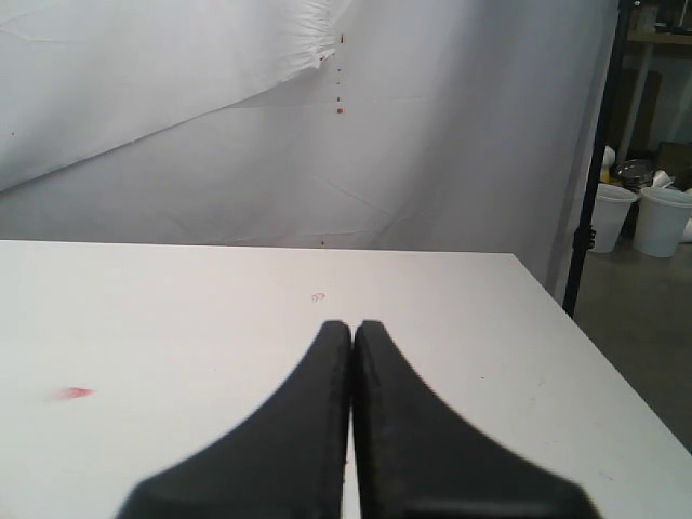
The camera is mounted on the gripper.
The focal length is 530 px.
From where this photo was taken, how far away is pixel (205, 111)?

90.3 cm.

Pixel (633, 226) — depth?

301.1 cm.

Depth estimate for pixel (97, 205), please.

94.3 cm.

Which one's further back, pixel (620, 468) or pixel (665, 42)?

Pixel (665, 42).

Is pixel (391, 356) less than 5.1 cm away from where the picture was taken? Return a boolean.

False

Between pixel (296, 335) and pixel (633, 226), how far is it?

299.2 cm.

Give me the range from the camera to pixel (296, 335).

52.6 cm.

